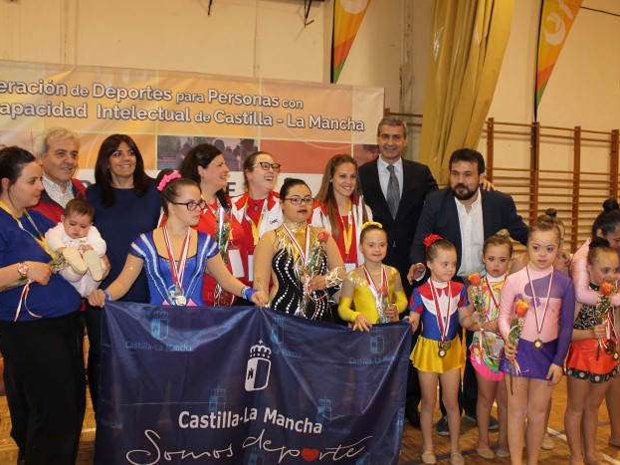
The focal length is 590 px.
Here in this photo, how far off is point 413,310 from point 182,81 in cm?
326

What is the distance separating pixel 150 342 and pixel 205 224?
0.84 m

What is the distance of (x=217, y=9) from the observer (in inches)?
250

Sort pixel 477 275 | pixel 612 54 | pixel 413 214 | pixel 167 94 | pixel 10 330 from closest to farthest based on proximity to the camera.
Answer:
pixel 10 330 → pixel 477 275 → pixel 413 214 → pixel 167 94 → pixel 612 54

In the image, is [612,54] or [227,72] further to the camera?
[612,54]

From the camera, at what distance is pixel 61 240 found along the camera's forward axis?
3.01 meters

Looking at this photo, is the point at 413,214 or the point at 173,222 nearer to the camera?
the point at 173,222

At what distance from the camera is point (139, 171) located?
359 cm

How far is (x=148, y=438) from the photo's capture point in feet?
9.45

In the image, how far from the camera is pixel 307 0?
6661 millimetres

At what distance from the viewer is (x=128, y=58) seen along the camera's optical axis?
19.8ft

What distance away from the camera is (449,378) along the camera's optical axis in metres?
3.51

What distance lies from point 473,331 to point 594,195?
5.99 m

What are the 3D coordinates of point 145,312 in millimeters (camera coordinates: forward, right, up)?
(2932, -814, -395)

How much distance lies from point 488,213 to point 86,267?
2.50 metres

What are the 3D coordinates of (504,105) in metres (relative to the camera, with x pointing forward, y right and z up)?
(7.98, 2.64, 1.73)

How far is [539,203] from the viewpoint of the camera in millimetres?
8381

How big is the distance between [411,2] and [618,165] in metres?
4.18

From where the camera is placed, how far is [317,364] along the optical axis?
3.07 metres

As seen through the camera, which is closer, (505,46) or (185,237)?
(185,237)

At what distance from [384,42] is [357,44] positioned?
1.26 ft

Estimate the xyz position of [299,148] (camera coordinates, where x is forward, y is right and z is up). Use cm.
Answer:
(594, -11, 84)

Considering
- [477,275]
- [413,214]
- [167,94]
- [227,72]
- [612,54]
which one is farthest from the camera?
[612,54]
